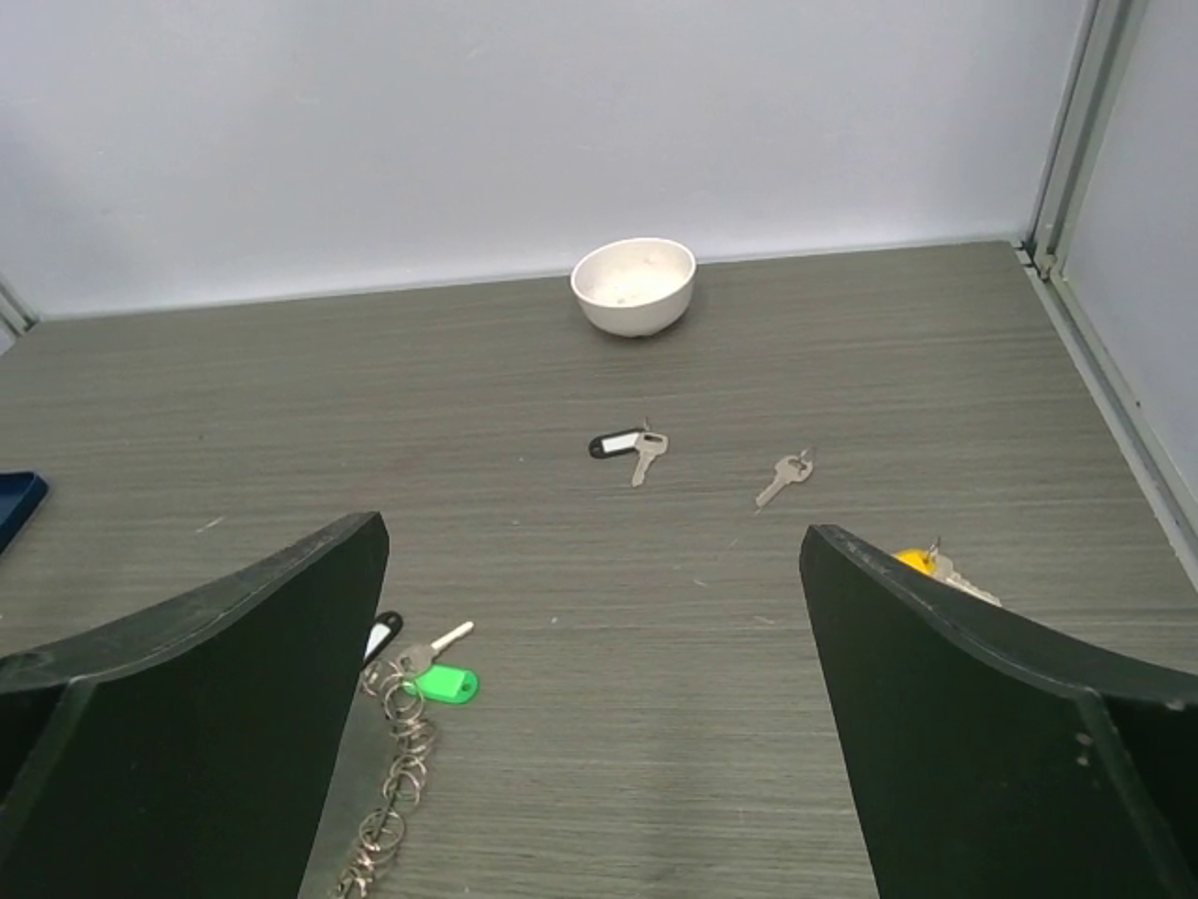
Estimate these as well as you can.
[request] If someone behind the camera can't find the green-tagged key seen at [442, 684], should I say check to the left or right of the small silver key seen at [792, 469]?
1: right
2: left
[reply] 2
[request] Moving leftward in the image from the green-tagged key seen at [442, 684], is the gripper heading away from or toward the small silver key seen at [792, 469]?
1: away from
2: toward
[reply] 1
